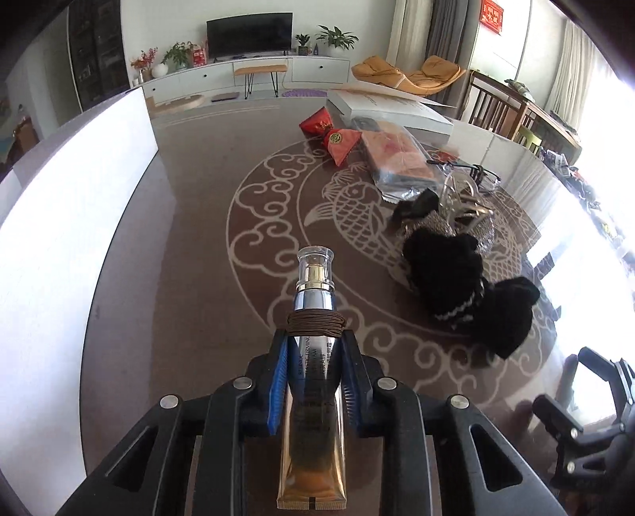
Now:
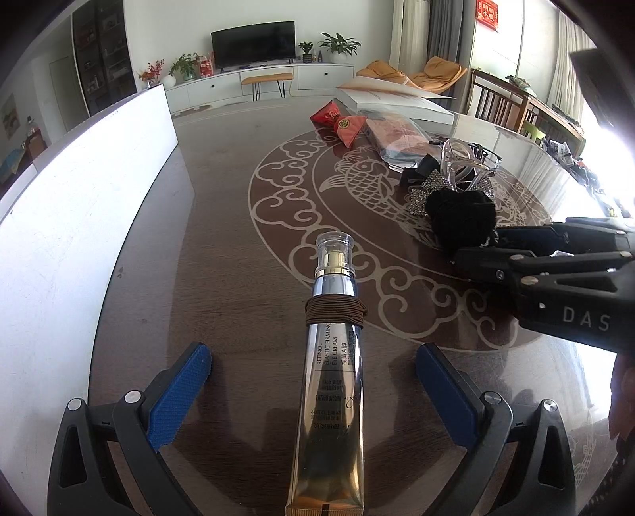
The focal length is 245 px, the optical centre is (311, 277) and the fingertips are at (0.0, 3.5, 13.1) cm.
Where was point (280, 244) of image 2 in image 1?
[258, 295]
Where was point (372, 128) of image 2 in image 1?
[366, 142]
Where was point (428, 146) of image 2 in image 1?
[426, 166]
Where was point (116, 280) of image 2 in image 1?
[94, 319]
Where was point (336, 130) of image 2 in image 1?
[327, 145]
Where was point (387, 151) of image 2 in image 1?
[381, 174]
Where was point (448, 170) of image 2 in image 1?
[448, 209]
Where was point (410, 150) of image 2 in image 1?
[406, 172]
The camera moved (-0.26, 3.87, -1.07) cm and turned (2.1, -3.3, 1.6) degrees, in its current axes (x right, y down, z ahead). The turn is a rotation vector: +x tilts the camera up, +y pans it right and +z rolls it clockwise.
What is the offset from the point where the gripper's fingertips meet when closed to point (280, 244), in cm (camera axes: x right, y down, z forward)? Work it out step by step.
Match in image 1: (258, 295)
Lens distortion: small
Corrected for the turn = (258, 295) rotated by (-2.1, 3.3, -1.6) degrees = (273, 305)
Shift in y = 305 - 244 = 61 px
Pixels from centre = 305 - 277 = 28 px
Depth = (focal length × move down - pixels from centre × move ahead) / shift = (245 × 3.87 - 28 × (-1.07)) / 61 = (948.15 - (-29.96)) / 61 = 978.11 / 61 = 16.0 cm
Right of the camera = (x - centre x) × depth / focal length = (280 - 311) × 16.0 / 245 = -2.0 cm
Down from the camera = (y - centre y) × depth / focal length = (244 - 277) × 16.0 / 245 = -2.2 cm
From the fingertips = (right, down, depth) - fingertips = (-2.0, -2.2, 16.0) - (0.0, 3.5, 13.1) = (-2.0, -5.7, 2.9) cm
Between the fingers? no
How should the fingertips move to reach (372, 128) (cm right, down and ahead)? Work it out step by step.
Match in image 1: (366, 142)
Lens distortion: too large to triangulate
Depth by eye ≈ 25.9 cm
Right of the camera ≈ 7.6 cm
Down from the camera ≈ -18.7 cm
From the fingertips = (right, down, depth) - fingertips = (7.6, -18.7, 25.9) - (0.0, 3.5, 13.1) = (7.6, -22.2, 12.8) cm
Between the fingers? no
